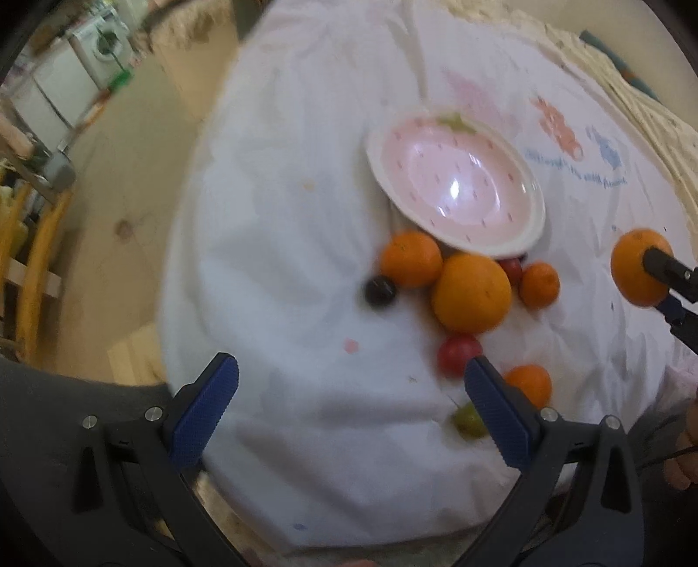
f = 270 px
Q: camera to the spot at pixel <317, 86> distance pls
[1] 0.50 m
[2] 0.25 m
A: 2
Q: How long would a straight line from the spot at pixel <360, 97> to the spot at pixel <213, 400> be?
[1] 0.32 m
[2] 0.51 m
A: 1
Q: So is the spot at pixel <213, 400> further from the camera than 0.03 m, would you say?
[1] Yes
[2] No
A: 1
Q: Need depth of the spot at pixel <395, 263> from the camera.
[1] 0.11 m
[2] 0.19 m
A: 2
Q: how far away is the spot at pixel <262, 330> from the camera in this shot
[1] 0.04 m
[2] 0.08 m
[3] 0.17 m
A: 3
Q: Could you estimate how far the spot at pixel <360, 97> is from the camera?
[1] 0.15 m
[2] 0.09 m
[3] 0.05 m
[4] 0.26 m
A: 4
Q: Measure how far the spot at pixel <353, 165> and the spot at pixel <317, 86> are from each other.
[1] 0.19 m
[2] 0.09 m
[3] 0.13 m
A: 3
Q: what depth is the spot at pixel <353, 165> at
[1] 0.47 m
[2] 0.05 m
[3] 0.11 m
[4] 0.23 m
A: 4
